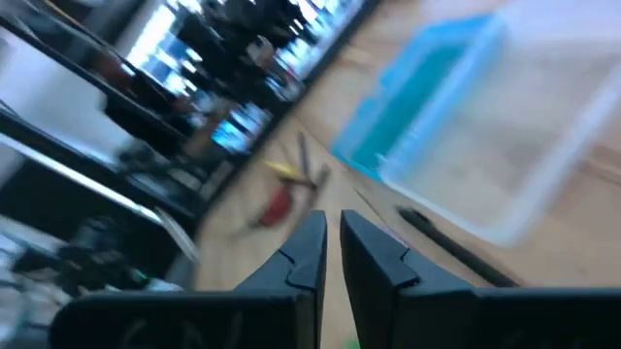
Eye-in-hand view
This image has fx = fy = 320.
Give me the depth of the lid at (483, 156). (Unit: millimeters) Number only.
Answer:
268
Give me the side offset to the lid at (483, 156), measured from the fingertips. (Unit: millimeters) Number only. Positive means right.
Answer:
138
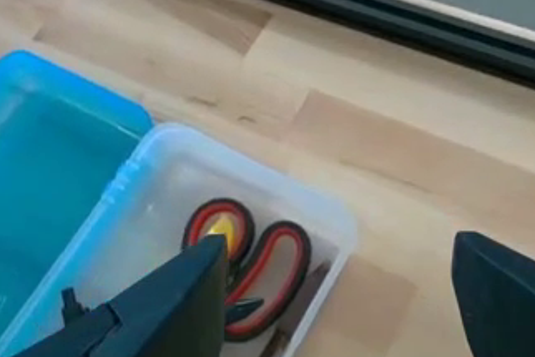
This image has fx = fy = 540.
Give me the depth of the red-handled scissors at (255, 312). (Unit: millimeters) Number only.
Answer:
284
Give me the side offset to the red-handled scissors, measured from the fingertips. (Unit: millimeters) Number only. Use signs: + is right.
Answer:
-36
